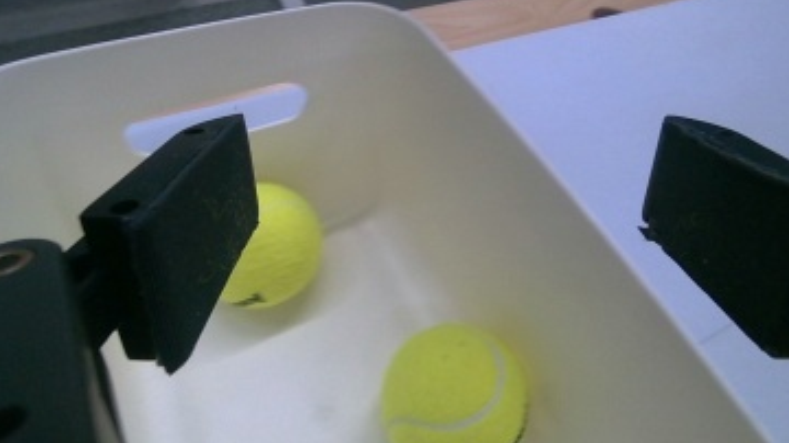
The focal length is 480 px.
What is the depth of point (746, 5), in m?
0.559
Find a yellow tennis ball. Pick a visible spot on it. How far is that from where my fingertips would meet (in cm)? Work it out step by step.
Where the fingertips would meet: pixel (441, 161), depth ≈ 10.8 cm
Yellow tennis ball: pixel (454, 389), depth ≈ 19.7 cm
Ahead = object depth - fingertip depth = 19.7 - 10.8 = 8.9 cm
Right of the fingertips ≈ 1.0 cm
Down from the fingertips ≈ 9.1 cm
Distance = √(ahead² + right² + down²) = √(8.9² + 1.0² + 9.1²) = 12.8 cm
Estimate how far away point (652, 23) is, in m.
0.512
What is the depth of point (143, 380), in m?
0.237
